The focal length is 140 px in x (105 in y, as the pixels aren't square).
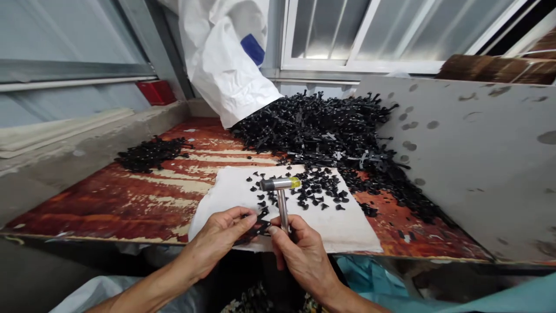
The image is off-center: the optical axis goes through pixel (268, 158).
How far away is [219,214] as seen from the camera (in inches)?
8.30

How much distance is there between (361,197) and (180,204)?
1.471 ft

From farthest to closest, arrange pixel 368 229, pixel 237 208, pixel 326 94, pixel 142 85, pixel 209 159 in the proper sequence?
pixel 326 94 > pixel 142 85 > pixel 209 159 > pixel 368 229 > pixel 237 208

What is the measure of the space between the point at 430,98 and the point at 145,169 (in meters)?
0.827

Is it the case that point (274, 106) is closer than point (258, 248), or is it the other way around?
point (258, 248)

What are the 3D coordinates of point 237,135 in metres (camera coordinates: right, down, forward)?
(-0.147, -0.140, 0.633)

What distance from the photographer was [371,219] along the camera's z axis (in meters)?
0.296

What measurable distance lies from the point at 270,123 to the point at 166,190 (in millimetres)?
421

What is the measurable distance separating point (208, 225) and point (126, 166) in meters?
0.473

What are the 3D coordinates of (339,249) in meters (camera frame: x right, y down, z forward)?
(0.127, 0.215, 0.240)

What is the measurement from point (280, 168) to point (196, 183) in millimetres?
244

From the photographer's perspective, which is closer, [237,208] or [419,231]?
[237,208]

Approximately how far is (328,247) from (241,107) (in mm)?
532

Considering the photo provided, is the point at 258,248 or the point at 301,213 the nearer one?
the point at 258,248

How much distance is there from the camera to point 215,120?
809 millimetres

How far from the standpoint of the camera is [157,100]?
670 mm

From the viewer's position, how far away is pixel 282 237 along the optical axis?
0.196 meters

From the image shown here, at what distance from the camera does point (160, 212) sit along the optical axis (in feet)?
0.984

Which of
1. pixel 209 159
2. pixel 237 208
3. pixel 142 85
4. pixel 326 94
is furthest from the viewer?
pixel 326 94

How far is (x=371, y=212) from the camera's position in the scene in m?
0.302

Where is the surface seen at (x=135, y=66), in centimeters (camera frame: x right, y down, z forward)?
(-57.6, -52.5, 58.4)

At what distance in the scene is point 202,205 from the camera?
0.299 metres

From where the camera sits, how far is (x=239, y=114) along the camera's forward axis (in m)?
0.476
